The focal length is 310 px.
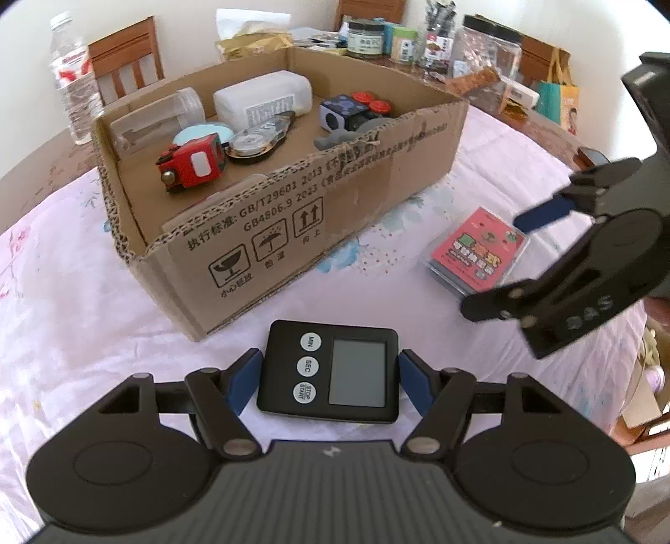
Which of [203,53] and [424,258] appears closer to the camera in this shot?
[424,258]

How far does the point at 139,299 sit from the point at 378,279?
0.520 ft

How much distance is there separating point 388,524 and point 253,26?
0.62 meters

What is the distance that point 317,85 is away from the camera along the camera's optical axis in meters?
0.32

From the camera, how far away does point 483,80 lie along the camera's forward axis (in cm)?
35.2

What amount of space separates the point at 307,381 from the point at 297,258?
71 mm

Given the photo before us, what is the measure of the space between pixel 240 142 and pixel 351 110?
98 millimetres

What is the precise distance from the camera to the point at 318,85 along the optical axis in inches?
12.45

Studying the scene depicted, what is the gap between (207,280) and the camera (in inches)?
5.40

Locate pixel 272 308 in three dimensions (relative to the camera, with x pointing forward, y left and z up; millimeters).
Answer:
(181, 34, -16)

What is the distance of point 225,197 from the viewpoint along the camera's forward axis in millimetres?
155

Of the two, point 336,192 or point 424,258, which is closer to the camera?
point 336,192

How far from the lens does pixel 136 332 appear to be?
16.5 centimetres

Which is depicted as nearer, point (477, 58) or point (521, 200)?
point (521, 200)

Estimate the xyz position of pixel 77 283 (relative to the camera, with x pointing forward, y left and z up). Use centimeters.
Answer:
(18.2, 19.6, -0.2)

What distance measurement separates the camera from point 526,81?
2.347 ft

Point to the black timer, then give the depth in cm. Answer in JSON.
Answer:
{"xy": [329, 370], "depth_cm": 14.3}

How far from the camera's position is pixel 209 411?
7.2cm

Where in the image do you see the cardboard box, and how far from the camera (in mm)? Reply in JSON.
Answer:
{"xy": [293, 218], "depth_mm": 153}
